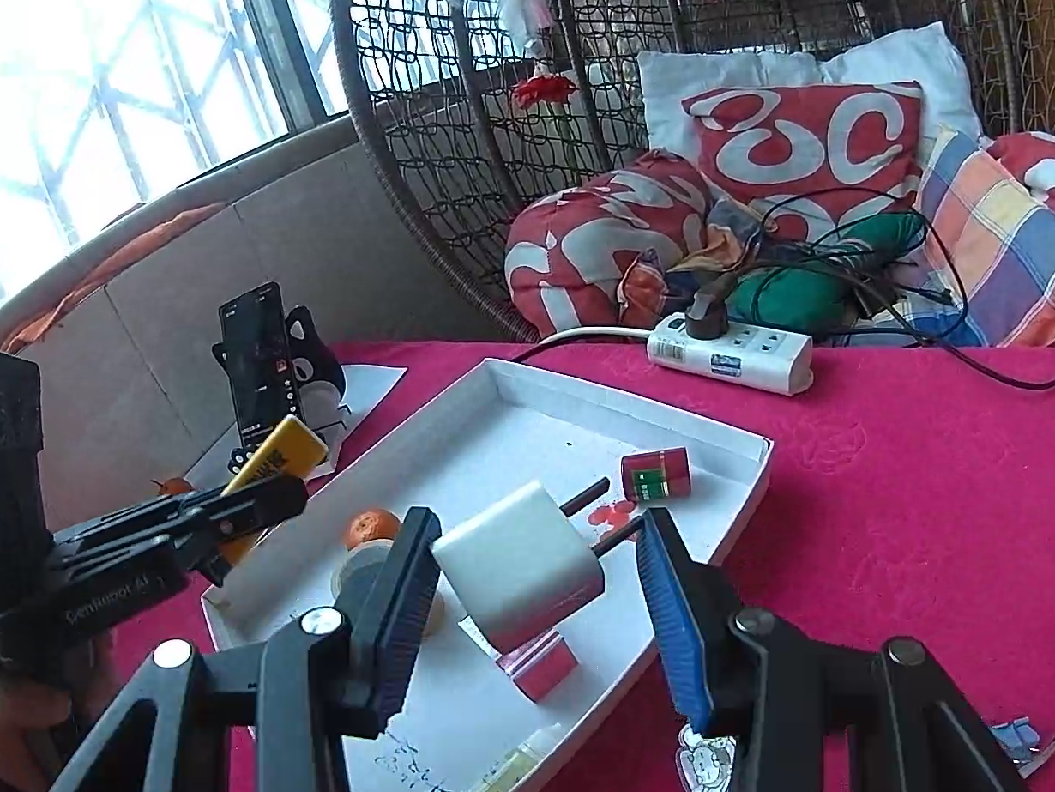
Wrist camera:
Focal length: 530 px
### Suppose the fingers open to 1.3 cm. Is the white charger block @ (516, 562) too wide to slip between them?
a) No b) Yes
b

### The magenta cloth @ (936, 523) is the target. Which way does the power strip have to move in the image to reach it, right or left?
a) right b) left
a

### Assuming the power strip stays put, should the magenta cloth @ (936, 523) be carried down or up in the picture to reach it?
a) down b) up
b

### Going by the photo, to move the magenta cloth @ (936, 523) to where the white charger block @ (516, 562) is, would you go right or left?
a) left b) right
a

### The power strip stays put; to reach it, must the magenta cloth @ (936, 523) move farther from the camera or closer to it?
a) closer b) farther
b

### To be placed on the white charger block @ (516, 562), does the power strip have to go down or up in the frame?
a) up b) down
b

